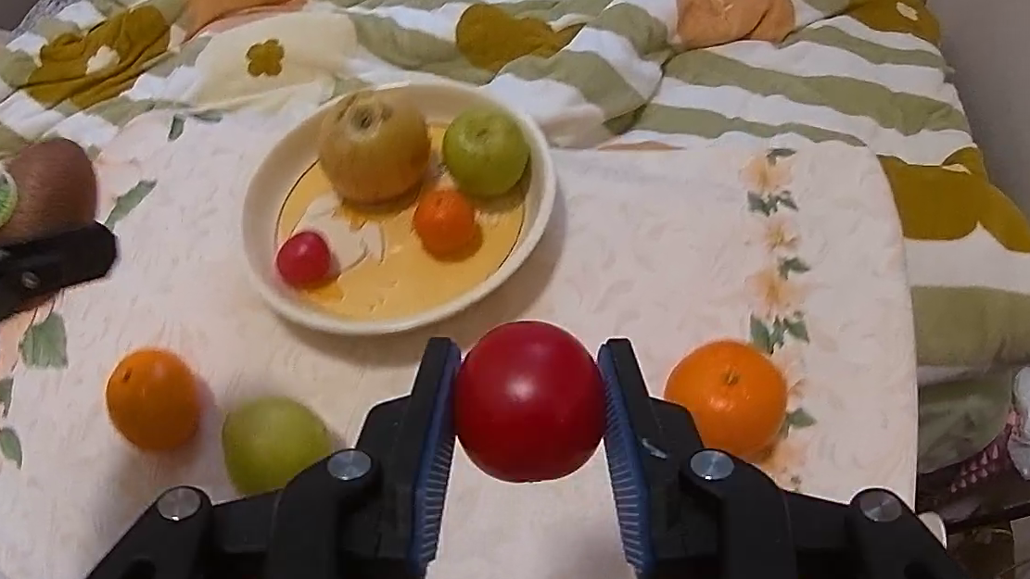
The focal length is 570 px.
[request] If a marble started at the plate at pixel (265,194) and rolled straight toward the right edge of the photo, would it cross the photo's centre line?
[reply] yes
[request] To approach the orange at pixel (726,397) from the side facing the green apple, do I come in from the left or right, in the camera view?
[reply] left
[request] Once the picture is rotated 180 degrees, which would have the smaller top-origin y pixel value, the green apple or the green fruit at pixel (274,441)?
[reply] the green fruit
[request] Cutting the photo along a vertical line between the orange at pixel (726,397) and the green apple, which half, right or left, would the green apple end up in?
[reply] left
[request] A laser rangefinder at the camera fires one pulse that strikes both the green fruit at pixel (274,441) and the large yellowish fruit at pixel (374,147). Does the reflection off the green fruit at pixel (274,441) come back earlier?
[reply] yes
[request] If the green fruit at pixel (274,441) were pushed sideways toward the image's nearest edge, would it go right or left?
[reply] left
